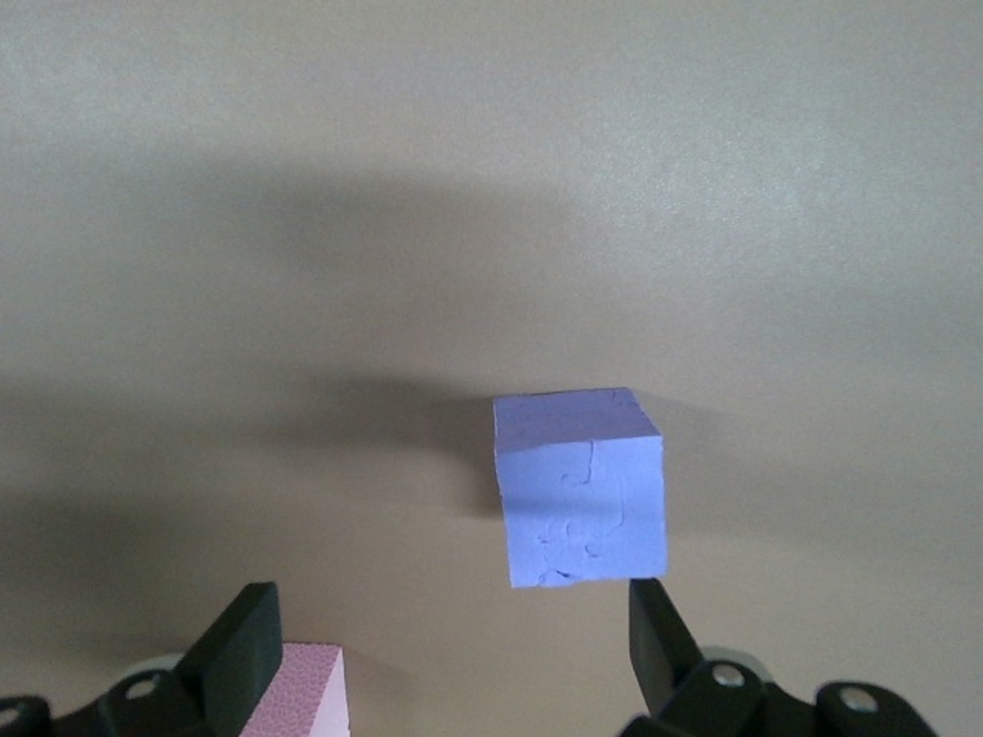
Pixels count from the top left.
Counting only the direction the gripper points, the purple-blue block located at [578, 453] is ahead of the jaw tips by 5.6 centimeters.
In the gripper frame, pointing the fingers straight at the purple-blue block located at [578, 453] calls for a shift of 4.2 centimeters to the right and 2.3 centimeters up.
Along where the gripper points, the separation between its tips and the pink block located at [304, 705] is 10.2 centimeters.
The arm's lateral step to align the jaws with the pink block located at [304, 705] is 7.8 centimeters to the left.
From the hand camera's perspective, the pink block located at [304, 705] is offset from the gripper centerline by 11.0 centimeters down.
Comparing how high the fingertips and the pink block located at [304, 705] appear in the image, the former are higher.
